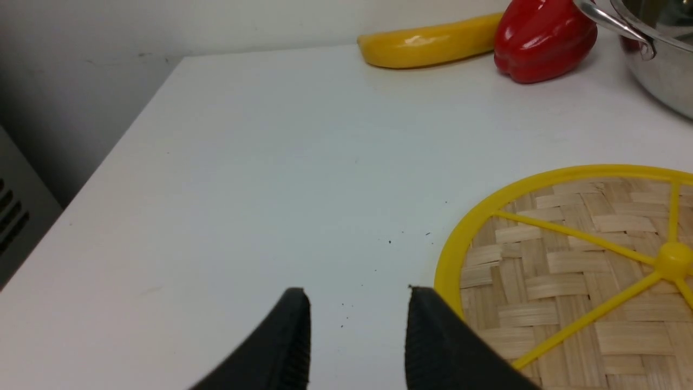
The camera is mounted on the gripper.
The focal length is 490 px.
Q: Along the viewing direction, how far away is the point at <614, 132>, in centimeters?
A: approximately 38.1 cm
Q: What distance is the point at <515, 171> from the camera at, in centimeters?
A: approximately 36.2 cm
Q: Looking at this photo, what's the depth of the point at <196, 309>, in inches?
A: approximately 11.9 in
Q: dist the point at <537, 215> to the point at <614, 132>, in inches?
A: approximately 5.4 in
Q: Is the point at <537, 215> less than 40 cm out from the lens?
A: yes
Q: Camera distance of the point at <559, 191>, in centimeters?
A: approximately 31.7 cm
